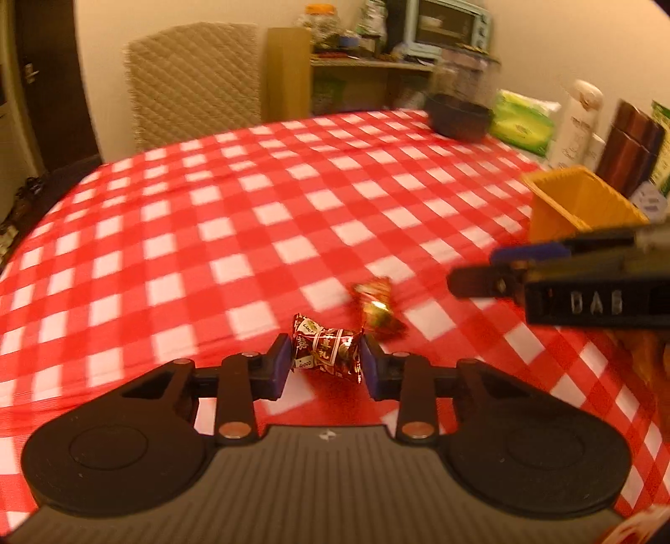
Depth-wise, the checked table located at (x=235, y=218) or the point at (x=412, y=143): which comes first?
Should be the checked table located at (x=235, y=218).
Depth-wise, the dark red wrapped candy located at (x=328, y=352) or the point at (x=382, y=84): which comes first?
Should be the dark red wrapped candy located at (x=328, y=352).
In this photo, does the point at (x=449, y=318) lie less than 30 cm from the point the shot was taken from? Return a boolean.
true
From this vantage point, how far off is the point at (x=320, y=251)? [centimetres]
25.1 cm.
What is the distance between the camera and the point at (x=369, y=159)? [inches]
The depth is 14.6 in.
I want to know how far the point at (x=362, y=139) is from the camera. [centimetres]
The camera is 42.9 cm from the point at (x=362, y=139).
